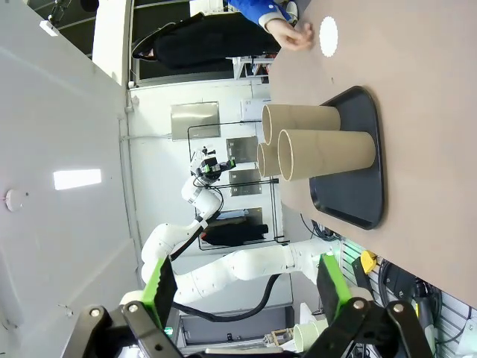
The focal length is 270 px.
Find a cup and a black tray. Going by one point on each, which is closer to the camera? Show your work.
Cup: pixel (308, 153), depth ~ 40.3 cm
Black tray: pixel (350, 197), depth ~ 53.6 cm
Comparison: 40.3 < 53.6
Closer: cup
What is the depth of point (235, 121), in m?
4.577
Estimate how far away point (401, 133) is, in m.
0.354
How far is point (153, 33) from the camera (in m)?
2.256
